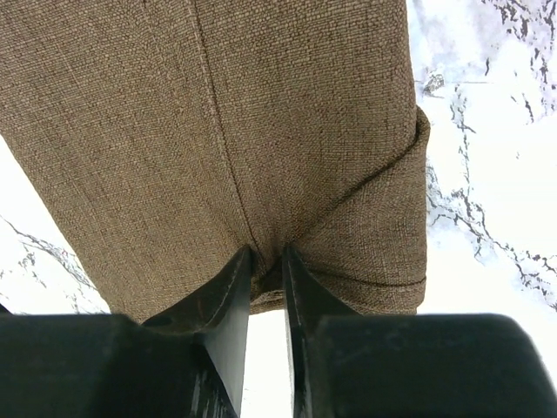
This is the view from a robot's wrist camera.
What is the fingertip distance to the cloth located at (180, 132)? 6.2cm
